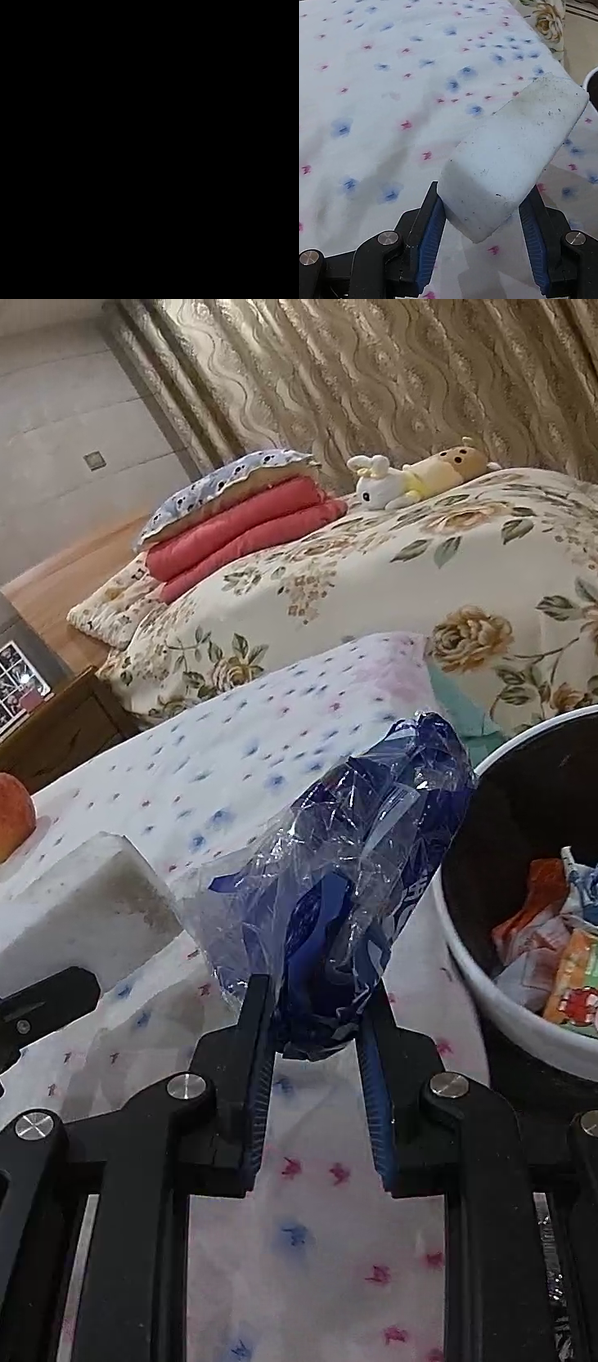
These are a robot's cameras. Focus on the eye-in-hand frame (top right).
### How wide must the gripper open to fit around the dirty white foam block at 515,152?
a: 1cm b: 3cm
b: 3cm

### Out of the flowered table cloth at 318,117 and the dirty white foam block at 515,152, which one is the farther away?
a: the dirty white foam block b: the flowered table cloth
b: the flowered table cloth

